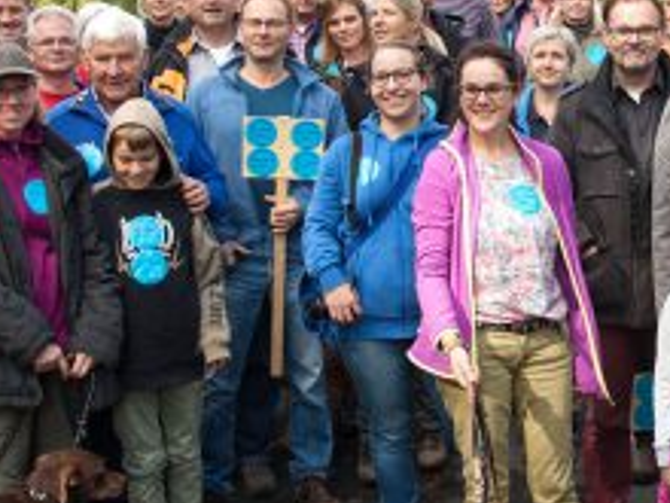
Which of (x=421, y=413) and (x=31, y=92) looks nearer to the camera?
(x=31, y=92)

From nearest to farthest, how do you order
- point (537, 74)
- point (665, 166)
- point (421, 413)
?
point (665, 166), point (537, 74), point (421, 413)

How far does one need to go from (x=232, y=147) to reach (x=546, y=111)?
4.61ft

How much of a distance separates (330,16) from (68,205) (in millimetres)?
2328

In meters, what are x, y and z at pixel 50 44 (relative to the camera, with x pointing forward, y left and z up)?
(5.21, 1.13, 0.84)

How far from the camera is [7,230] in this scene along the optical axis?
14.7 feet

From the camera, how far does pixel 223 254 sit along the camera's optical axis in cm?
513

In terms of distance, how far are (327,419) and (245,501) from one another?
586 mm

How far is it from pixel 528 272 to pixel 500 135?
515mm

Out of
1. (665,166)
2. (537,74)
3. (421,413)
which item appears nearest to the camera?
(665,166)

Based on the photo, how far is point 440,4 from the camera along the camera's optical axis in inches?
321

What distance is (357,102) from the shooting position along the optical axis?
616cm

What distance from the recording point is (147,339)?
15.3 ft

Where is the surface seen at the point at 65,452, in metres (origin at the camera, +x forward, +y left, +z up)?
(4.42, 0.91, -0.70)

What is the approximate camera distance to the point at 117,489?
14.8 ft

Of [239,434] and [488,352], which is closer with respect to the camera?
[488,352]

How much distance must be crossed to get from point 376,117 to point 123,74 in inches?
42.0

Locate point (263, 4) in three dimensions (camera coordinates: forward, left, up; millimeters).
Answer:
(5464, 300, 1081)

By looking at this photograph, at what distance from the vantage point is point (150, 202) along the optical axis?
472 cm

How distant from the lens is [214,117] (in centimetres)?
557

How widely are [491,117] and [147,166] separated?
1.29m

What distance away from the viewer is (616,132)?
465 centimetres
